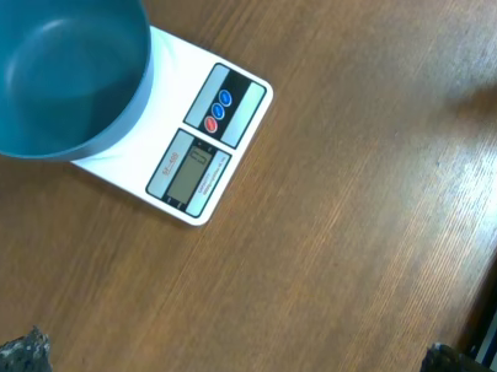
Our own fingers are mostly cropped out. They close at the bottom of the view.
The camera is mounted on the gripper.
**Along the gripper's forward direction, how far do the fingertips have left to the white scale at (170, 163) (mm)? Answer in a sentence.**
The forward offset of the white scale at (170, 163) from the gripper's fingertips along the approach axis is 281 millimetres.

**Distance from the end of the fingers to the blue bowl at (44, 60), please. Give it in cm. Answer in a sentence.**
The blue bowl at (44, 60) lies roughly 36.9 centimetres from the fingertips.

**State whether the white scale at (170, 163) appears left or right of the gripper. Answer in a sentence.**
Measured against the claw, the white scale at (170, 163) lies left.

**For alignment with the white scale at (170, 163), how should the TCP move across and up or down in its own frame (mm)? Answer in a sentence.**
To center the white scale at (170, 163) on the tool axis, the gripper moves 65 millimetres to the left and 41 millimetres down.

